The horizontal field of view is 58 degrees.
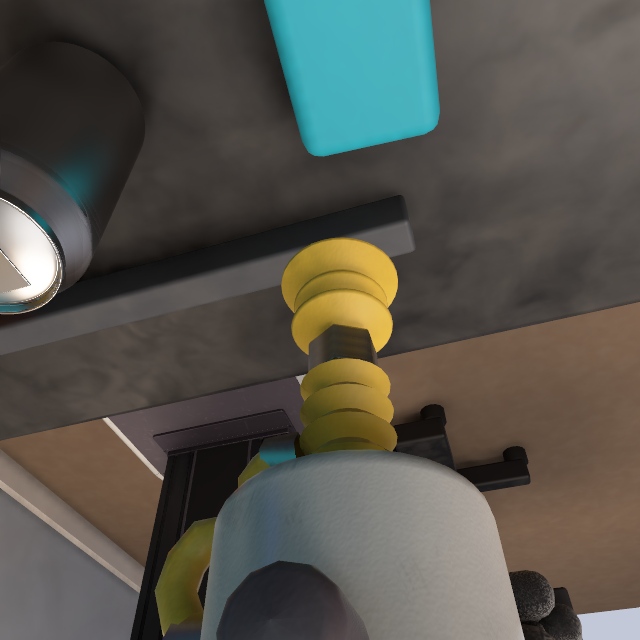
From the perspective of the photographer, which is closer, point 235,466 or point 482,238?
point 482,238

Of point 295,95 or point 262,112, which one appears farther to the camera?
point 262,112

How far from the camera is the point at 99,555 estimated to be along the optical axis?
6.920 feet

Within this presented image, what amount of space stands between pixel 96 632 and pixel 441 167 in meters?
2.27

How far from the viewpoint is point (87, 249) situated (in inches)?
8.30

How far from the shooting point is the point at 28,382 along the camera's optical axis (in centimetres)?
42.6

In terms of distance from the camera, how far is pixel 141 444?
1338mm

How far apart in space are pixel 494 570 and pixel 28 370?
418 mm

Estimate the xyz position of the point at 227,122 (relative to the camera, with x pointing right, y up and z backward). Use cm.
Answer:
(-4.6, 9.9, -29.1)

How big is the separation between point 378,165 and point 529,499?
1980 millimetres

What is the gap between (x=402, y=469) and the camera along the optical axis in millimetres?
70

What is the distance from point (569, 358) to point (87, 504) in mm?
1631

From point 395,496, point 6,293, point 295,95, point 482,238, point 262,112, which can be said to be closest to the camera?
point 395,496

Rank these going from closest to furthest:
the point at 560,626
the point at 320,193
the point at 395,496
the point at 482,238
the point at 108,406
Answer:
the point at 395,496 < the point at 320,193 < the point at 482,238 < the point at 108,406 < the point at 560,626

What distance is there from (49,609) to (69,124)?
81.74 inches

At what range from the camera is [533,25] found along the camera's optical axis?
261 mm

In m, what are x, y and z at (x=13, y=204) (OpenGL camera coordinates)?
(-0.096, 0.036, -0.182)

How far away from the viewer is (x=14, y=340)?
14.01 inches

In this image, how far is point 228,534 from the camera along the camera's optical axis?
7.2cm

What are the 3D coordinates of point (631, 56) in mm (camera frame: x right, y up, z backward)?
(146, 123, -271)

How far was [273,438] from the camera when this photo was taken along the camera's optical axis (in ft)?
0.32

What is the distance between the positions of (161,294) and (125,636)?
7.587 ft

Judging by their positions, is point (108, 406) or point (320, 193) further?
point (108, 406)
